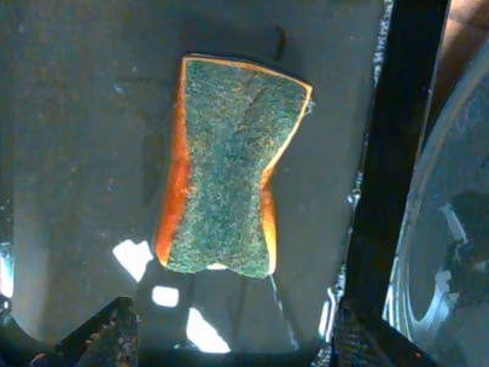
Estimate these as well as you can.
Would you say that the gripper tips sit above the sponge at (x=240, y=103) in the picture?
No.
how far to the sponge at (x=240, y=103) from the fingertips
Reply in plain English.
Around 8.9 centimetres, I'd say.
